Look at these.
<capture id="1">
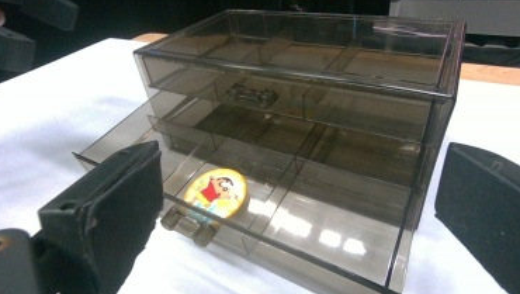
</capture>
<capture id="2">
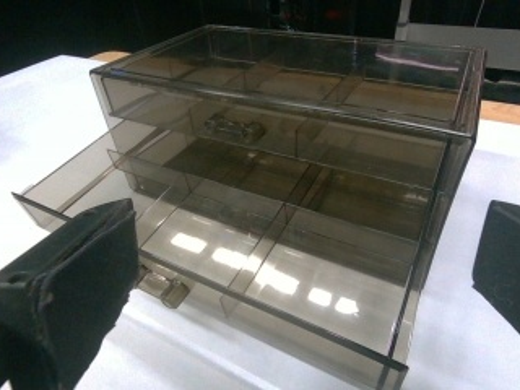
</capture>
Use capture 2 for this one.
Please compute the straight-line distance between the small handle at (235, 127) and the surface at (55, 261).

14.7 cm

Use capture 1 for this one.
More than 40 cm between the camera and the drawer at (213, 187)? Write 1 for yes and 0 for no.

0

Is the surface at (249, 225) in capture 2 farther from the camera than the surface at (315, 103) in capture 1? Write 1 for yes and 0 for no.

1

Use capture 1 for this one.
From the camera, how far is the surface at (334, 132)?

19.6 cm

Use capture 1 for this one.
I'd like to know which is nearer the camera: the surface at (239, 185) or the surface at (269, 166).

the surface at (239, 185)

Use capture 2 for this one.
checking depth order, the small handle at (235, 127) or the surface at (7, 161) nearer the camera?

the small handle at (235, 127)

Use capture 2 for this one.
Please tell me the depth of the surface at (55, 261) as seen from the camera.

6.1 cm

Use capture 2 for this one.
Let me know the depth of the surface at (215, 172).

23.5 cm

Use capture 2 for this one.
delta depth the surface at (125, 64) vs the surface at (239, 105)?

5.8 cm

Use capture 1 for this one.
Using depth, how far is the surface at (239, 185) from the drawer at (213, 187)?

1.8 cm

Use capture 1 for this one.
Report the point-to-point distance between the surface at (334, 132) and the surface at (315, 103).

2.3 cm

